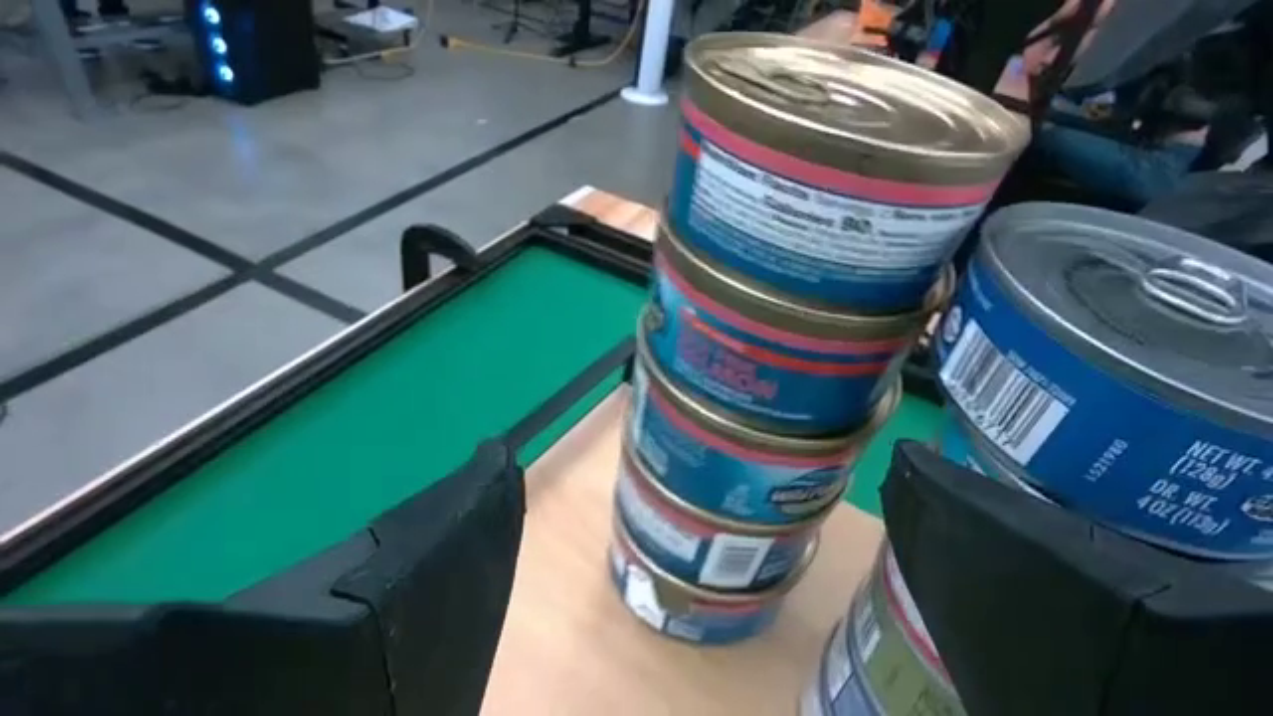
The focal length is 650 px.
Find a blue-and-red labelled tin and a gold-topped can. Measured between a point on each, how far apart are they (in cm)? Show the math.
Blue-and-red labelled tin: pixel (792, 364), depth ≈ 16.5 cm
Gold-topped can: pixel (846, 156), depth ≈ 13.2 cm
Gap in the image plane ≈ 4.3 cm
Depth gap = 16.5 - 13.2 = 3.3 cm
Total distance = √(gap in the image plane² + depth gap²) = √(4.3² + 3.3²) = 5.4 cm
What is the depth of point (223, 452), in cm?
48.4
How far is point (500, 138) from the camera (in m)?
3.292
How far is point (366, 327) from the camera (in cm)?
60.2
